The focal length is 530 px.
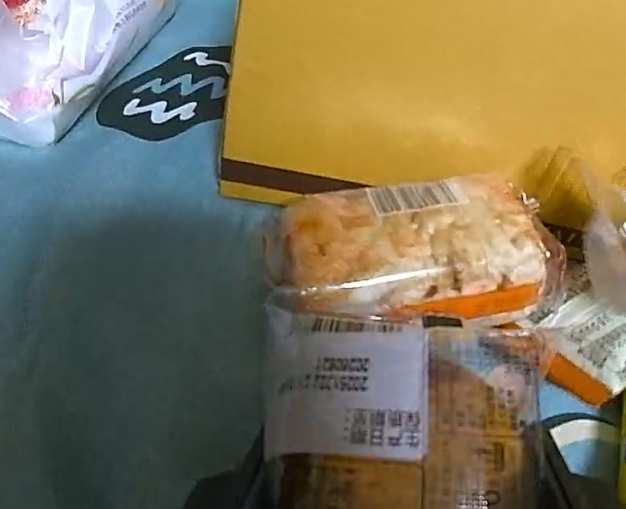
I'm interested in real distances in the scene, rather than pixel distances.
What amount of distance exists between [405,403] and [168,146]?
16.5 cm

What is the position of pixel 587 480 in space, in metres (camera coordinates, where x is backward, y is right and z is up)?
(-0.080, 0.049, -0.041)

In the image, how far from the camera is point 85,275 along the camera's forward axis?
0.163 metres

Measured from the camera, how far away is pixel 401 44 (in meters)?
0.151

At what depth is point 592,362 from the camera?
138mm

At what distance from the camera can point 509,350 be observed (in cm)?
10.1

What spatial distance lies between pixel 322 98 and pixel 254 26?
0.107ft

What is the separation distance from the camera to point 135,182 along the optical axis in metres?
0.199

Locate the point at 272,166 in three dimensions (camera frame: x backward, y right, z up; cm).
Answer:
(-18.8, -1.5, 3.1)

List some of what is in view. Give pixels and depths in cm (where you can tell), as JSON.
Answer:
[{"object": "white tissue pack", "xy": [50, 9], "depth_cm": 20.3}, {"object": "orange cracker pack", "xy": [410, 250], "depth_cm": 14.1}, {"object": "clear-wrapped brown bread bun", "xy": [394, 482]}]

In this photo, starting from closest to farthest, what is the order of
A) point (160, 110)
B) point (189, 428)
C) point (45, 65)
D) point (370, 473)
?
1. point (370, 473)
2. point (189, 428)
3. point (45, 65)
4. point (160, 110)

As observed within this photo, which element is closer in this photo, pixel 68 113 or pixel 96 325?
pixel 96 325

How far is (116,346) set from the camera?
0.146 meters

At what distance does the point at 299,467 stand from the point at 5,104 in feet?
0.649

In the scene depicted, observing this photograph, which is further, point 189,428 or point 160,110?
point 160,110

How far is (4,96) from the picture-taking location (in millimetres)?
194

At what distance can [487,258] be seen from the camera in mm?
141

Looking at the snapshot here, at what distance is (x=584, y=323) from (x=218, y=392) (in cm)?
11.0
